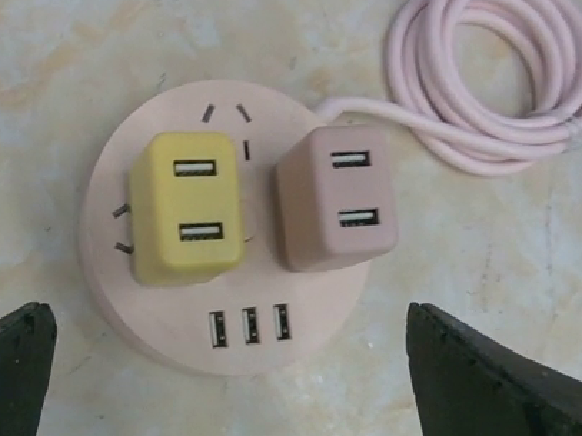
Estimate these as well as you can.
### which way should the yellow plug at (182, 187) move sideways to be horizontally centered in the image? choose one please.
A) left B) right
B)

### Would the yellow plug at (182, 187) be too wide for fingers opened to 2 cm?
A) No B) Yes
B)

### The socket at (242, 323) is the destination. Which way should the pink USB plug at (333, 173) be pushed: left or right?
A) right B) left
B)

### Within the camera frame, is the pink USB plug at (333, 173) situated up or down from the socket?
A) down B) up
B)

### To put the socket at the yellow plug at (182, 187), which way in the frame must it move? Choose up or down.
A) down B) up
B)

